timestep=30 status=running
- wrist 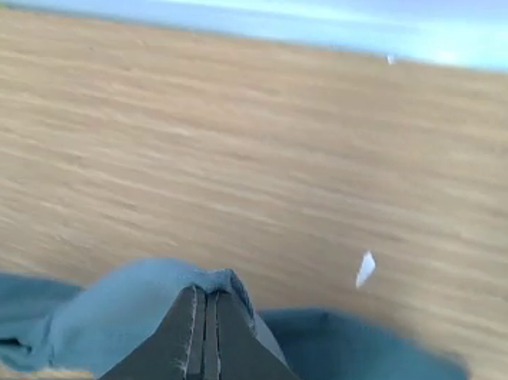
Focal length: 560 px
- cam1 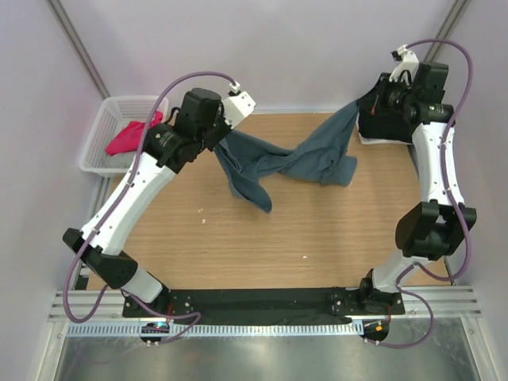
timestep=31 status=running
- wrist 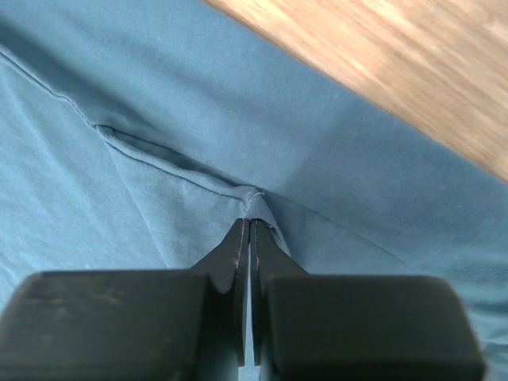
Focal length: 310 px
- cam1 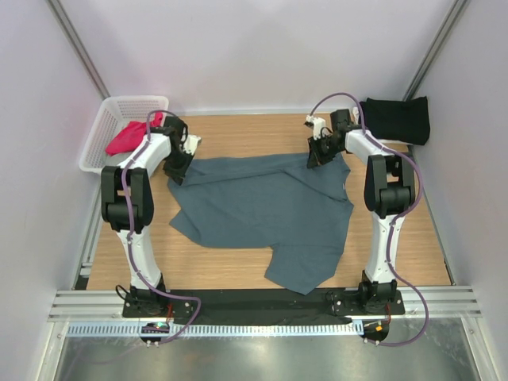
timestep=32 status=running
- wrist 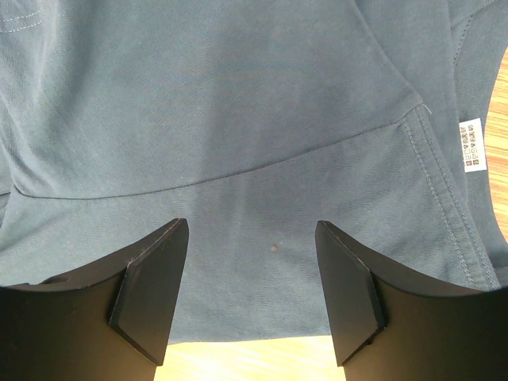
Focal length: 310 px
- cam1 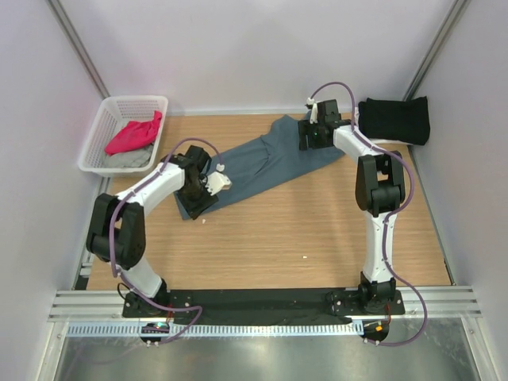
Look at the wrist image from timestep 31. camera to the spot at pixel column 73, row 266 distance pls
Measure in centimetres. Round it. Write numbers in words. twenty-two centimetres
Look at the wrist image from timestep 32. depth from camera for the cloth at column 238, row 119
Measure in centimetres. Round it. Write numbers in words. seventeen centimetres
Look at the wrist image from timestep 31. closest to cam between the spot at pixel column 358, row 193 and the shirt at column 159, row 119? the spot at pixel column 358, row 193
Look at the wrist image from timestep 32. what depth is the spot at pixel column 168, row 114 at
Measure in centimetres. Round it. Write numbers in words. eighteen centimetres
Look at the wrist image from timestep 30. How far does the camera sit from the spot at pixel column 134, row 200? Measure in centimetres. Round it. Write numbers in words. fifty-four centimetres
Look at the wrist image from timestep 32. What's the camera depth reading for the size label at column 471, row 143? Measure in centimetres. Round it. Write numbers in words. sixteen centimetres
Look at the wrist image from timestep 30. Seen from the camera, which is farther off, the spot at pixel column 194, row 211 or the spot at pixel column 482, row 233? the spot at pixel column 194, row 211
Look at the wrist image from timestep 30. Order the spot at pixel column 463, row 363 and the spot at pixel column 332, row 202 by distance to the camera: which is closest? the spot at pixel column 463, row 363
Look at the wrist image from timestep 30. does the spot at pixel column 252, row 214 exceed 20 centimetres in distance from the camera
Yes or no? yes
